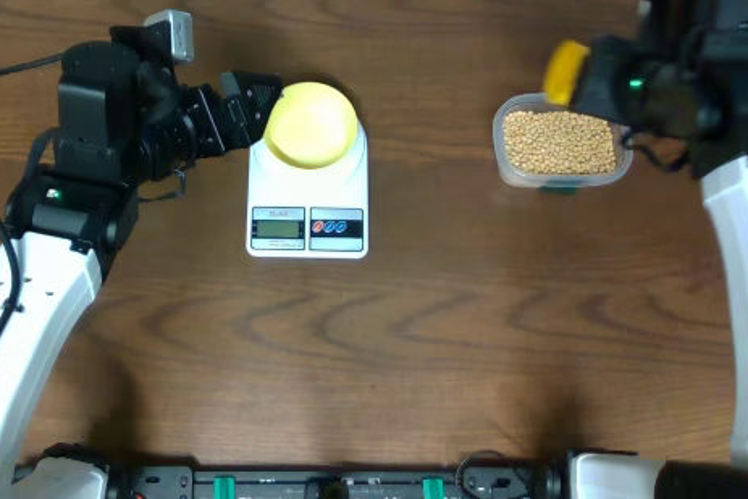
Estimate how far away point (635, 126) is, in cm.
61.5
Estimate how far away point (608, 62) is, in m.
0.602
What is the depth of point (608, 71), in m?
0.604
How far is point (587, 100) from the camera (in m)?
0.610
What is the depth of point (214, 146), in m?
0.643
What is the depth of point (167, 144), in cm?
62.4
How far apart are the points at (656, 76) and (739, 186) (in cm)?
14.1
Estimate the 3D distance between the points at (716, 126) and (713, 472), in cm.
20.2
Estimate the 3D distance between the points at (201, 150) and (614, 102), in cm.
34.9
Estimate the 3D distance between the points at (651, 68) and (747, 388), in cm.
25.0
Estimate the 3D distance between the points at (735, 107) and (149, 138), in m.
0.413
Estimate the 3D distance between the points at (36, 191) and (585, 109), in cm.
44.5
